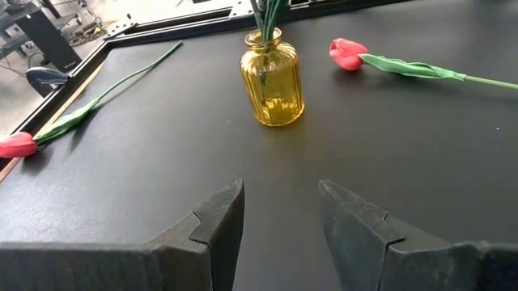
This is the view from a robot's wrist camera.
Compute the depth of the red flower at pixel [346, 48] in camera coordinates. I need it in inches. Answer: approximately 12.7 inches
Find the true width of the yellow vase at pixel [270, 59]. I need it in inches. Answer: approximately 2.3 inches
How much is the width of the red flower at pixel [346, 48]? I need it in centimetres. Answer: approximately 4.4 centimetres
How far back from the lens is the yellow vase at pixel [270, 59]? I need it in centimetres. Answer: approximately 25.0 centimetres
